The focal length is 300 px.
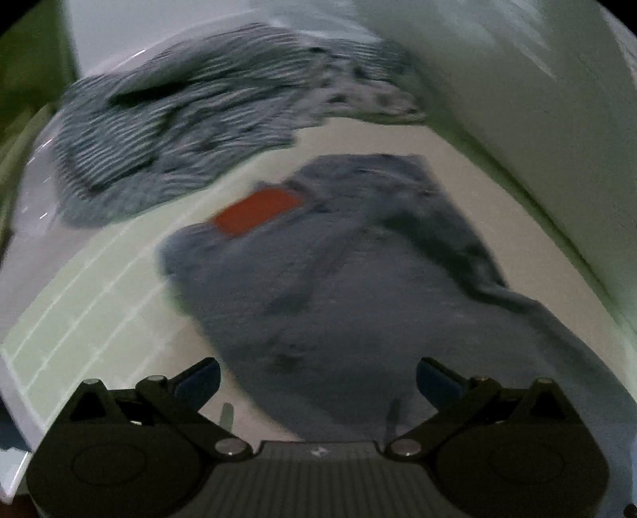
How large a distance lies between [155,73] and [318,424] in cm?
39.8

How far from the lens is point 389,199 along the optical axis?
0.942 ft

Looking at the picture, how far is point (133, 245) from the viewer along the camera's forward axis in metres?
0.245

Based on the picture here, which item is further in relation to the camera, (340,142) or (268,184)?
(340,142)

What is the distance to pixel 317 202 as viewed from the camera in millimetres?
269

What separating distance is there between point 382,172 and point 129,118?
299 millimetres

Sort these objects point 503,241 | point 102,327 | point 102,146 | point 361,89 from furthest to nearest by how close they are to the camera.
1. point 361,89
2. point 503,241
3. point 102,146
4. point 102,327

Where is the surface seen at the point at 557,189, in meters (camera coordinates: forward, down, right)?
(0.311, -0.144, 0.346)

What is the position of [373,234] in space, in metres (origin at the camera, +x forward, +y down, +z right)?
(0.266, -0.050, 0.049)

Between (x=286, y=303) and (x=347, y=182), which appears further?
(x=347, y=182)

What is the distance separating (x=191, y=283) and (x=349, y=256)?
134 millimetres

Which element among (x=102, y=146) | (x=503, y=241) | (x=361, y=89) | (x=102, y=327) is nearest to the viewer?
(x=102, y=327)

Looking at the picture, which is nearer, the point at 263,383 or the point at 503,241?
the point at 263,383

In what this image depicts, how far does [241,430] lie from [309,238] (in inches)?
6.40

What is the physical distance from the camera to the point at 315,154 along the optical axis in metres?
0.343

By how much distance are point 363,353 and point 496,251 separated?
0.785 feet

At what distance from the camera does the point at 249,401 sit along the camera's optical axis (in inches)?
8.13

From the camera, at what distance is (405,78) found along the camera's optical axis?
41.4 centimetres

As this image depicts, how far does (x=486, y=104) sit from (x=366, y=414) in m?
0.430

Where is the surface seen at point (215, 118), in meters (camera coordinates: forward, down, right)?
(0.295, -0.200, -0.123)

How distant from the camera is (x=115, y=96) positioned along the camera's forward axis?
245 millimetres

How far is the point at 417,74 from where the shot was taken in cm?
40.1

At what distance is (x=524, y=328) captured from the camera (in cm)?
26.9
